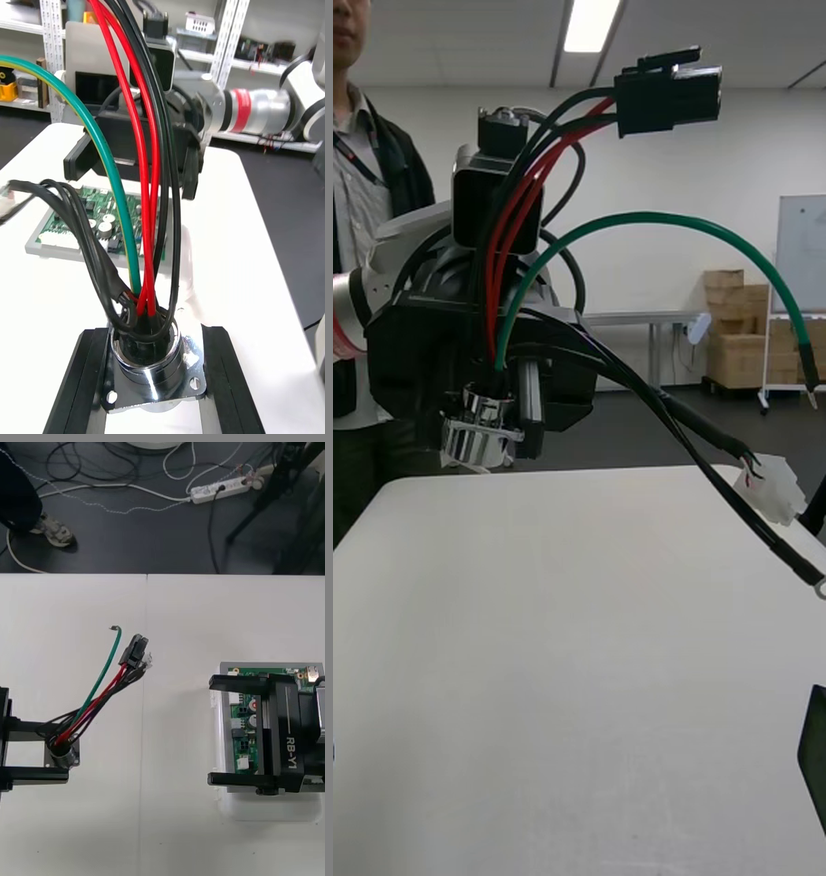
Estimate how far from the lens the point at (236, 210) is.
Approximately 74.8 centimetres.
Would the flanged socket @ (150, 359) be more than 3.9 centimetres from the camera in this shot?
Yes.
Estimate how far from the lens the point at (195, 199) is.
Approximately 75.6 centimetres.
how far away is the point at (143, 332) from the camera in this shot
Approximately 9.4 centimetres.
